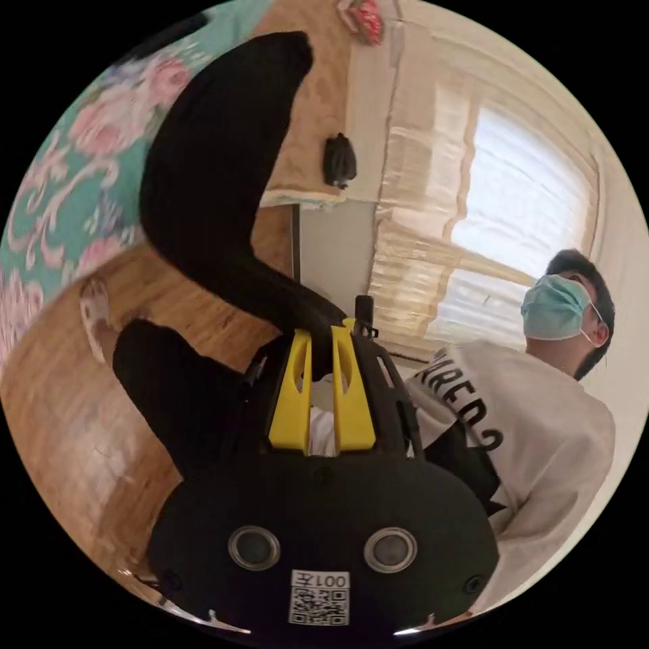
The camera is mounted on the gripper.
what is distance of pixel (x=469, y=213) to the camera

124.0 centimetres

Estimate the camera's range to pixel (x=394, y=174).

124.0 centimetres

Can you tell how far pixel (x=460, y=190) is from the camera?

114.8 centimetres

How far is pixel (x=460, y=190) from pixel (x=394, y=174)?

60.5 centimetres

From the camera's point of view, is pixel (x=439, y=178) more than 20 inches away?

Yep

